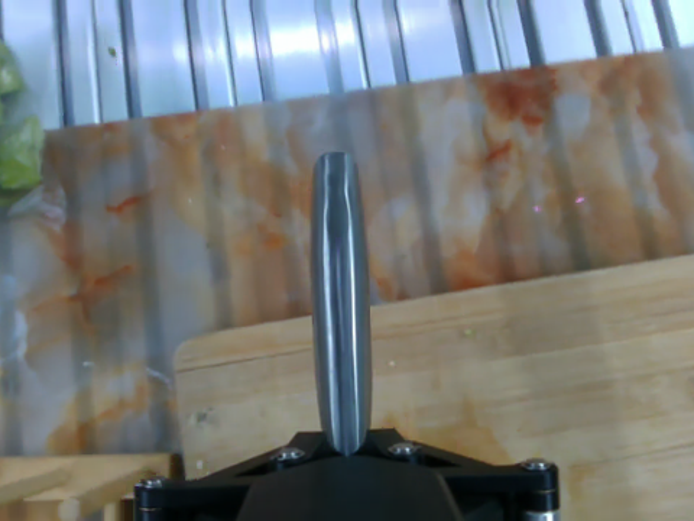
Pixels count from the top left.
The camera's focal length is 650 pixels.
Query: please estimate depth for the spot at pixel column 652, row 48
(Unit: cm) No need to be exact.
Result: About 39 cm.
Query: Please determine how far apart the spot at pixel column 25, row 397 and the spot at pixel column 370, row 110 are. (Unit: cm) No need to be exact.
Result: About 25 cm.
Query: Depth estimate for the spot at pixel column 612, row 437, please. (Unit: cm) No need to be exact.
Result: About 33 cm.
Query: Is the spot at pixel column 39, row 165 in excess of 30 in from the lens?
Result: No.
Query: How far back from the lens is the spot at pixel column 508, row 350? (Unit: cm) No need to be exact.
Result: About 34 cm.
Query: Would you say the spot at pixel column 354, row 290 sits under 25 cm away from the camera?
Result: Yes.
